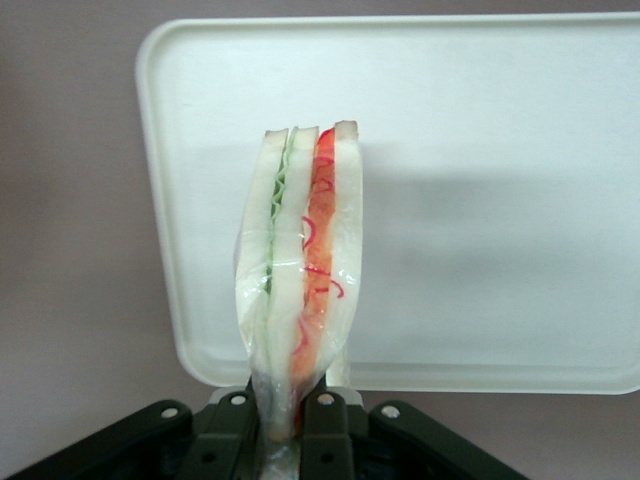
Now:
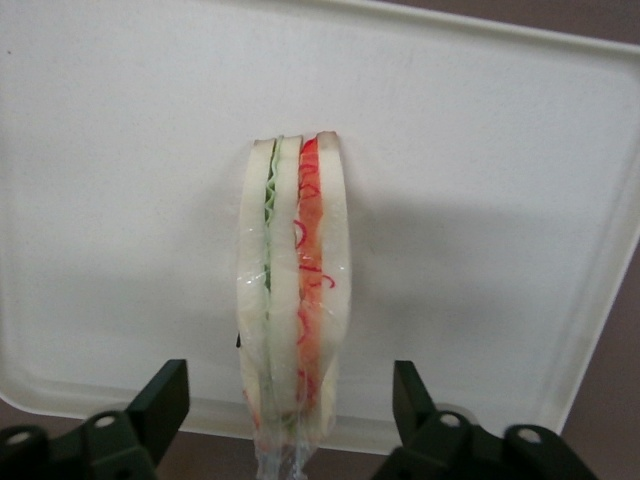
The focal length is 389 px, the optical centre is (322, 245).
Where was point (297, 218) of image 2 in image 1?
moved
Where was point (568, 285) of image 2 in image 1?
out of view
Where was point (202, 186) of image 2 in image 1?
hidden
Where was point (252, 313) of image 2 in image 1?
moved
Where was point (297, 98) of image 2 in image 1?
[414, 104]
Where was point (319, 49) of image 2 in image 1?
[430, 61]
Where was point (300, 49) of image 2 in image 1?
[414, 64]
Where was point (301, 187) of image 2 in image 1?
moved
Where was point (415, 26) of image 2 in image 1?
[511, 28]
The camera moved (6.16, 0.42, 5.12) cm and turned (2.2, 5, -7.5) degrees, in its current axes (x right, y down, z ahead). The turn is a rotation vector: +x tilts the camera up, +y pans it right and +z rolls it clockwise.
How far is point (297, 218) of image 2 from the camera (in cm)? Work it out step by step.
Same point in image 1: it moved, so can't triangulate
Depth by eye ~ 17.1 cm
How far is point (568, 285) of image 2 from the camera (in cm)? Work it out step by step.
Same point in image 1: out of view, so can't triangulate
Depth by eye ~ 23.6 cm
